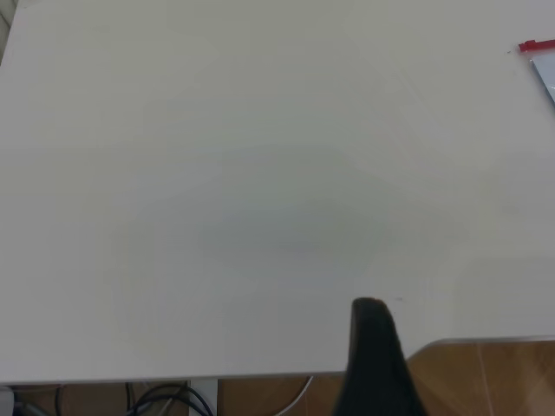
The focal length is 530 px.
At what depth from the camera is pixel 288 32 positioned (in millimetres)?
602

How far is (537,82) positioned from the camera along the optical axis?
22.21 inches

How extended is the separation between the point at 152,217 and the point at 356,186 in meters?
0.199

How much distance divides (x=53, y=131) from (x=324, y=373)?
36.5 cm

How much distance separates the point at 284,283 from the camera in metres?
0.478

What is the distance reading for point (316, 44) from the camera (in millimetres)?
594

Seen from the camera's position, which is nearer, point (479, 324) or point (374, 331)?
point (374, 331)

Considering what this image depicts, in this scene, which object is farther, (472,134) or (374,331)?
(472,134)

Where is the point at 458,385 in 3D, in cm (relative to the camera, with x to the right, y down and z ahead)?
(46.2, 45.3, 141.8)

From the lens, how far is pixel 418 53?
0.585 metres

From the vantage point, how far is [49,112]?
1.846 feet

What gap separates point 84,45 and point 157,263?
0.281 metres

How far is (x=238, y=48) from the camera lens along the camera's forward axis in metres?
0.594

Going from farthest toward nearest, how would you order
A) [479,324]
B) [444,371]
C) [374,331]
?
[444,371] > [479,324] > [374,331]

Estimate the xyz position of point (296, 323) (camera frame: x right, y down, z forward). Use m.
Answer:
(0.011, 0.095, 0.462)

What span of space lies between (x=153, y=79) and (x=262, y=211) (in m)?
0.200

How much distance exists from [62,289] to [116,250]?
5.8 centimetres

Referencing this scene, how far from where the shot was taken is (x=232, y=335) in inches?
18.07

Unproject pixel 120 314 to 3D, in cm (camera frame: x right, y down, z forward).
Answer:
(-14.3, 8.8, 46.9)

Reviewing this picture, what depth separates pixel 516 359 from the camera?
4.732 feet

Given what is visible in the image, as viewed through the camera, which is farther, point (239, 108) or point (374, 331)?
point (239, 108)

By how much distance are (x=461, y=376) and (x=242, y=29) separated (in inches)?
45.89

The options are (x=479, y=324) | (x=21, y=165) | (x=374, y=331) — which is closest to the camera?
(x=374, y=331)
